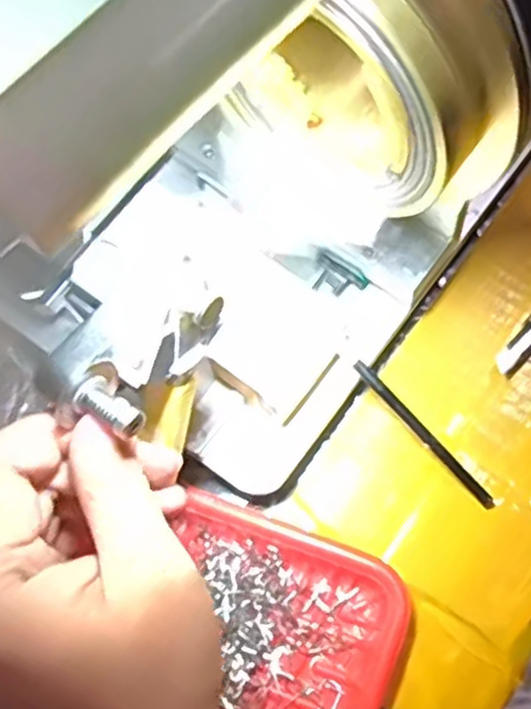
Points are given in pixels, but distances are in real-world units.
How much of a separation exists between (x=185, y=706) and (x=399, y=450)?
16.2 centimetres

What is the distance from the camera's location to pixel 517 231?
1.237ft

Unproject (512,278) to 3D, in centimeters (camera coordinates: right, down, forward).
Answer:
(13.3, -3.8, 36.7)

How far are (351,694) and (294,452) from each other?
0.363 ft

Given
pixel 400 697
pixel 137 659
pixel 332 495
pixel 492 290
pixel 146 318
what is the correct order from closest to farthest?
pixel 137 659 < pixel 146 318 < pixel 400 697 < pixel 332 495 < pixel 492 290

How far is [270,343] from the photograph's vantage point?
0.306 metres

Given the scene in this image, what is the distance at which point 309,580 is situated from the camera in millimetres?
308

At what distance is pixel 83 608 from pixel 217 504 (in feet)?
0.394

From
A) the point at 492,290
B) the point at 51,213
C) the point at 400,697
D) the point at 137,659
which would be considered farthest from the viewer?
the point at 492,290

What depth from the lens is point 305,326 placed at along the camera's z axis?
31.0 cm

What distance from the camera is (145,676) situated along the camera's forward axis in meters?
0.203

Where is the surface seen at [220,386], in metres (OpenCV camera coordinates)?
(-0.018, 0.017, 0.325)

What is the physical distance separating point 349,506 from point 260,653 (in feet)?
0.253

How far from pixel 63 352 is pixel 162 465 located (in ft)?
0.175

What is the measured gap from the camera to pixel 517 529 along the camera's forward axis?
1.008 feet

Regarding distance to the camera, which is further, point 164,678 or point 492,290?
point 492,290

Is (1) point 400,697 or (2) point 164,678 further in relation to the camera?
(1) point 400,697

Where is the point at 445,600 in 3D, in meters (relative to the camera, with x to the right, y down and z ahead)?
(0.082, 0.113, 0.298)

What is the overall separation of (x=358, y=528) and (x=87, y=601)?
0.149 metres

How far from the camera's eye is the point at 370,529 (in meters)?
0.317

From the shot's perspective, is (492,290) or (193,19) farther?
(492,290)

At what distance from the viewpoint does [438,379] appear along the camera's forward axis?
0.342 meters

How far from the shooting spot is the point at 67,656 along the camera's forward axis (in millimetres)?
193
